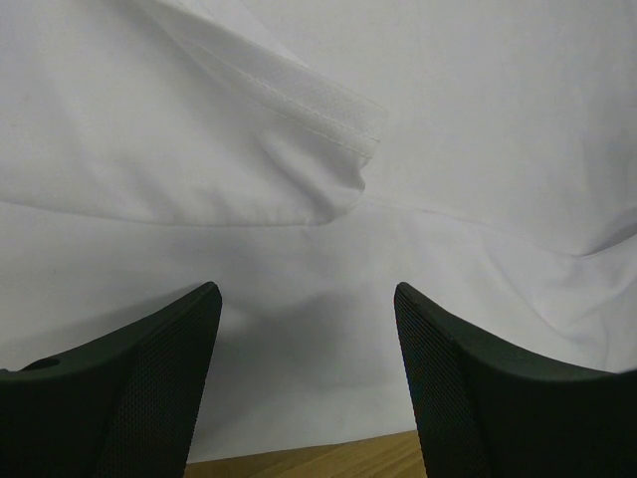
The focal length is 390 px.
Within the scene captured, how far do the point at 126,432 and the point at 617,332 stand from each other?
0.329 meters

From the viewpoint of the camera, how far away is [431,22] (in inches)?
8.23

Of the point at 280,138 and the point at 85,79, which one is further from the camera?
the point at 280,138

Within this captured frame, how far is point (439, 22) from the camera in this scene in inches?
8.33

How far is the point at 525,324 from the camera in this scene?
0.233m

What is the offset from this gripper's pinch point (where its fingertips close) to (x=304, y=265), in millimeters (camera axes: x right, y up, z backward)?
(-1, 9, -22)

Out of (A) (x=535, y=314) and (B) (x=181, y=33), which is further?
(A) (x=535, y=314)

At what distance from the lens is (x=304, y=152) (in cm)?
17.2

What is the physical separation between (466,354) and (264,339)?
0.326 ft

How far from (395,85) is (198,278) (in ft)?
0.441

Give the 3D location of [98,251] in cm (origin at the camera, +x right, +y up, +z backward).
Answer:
(-7.8, -0.3, -13.6)

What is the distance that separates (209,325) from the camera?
0.137 meters

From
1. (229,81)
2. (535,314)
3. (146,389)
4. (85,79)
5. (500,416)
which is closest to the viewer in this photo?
(500,416)

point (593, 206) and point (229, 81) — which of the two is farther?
point (593, 206)

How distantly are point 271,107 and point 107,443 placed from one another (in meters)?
0.132

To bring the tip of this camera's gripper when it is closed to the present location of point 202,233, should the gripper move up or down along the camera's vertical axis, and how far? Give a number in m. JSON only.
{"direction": "up", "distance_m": 0.023}

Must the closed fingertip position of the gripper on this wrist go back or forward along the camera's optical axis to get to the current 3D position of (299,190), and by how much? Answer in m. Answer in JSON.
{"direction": "forward", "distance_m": 0.022}

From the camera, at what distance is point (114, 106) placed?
0.457 ft

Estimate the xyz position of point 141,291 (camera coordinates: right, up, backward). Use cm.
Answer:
(-6.6, -1.7, -14.2)

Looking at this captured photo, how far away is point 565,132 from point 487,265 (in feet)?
0.394

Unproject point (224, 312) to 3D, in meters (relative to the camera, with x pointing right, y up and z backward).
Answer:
(-0.039, -0.027, -0.155)

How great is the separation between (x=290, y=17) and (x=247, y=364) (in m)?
0.151

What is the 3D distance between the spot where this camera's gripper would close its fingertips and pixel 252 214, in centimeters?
4.0

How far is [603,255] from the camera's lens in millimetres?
277

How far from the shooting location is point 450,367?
0.288 feet

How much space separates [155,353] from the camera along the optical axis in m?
0.094

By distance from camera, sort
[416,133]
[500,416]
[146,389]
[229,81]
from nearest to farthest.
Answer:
[500,416], [146,389], [229,81], [416,133]
